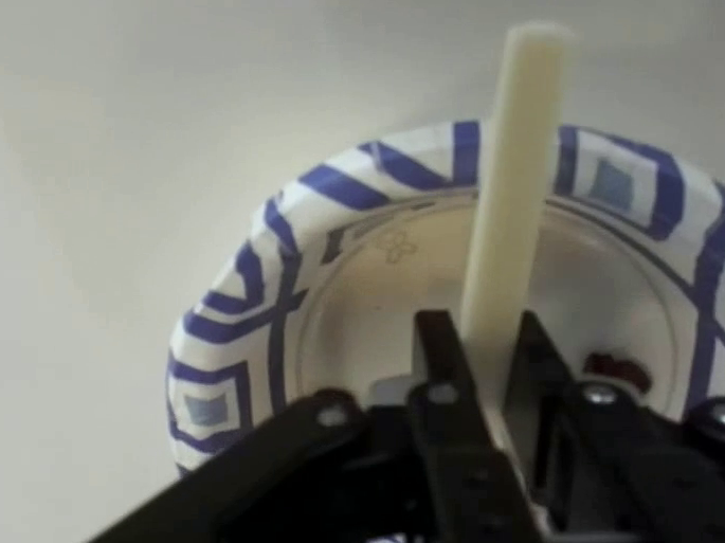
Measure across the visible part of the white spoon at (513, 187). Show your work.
Actual size ~ 6.9 cm
Edges: (488, 380), (536, 22)
Apparent size = sqrt((536 - 488)**2 + (380 - 22)**2) = 361 px
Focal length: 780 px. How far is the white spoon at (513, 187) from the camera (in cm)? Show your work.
Depth = focal length * actual size / apparent size = 780 * 6.9 / 361 = 14.9 cm
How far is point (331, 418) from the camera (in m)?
0.118
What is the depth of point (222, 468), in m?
0.107
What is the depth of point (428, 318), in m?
0.165
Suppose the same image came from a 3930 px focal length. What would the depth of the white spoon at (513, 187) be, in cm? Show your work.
Depth = focal length * actual size / apparent size = 3930 * 6.9 / 361 = 75.1 cm
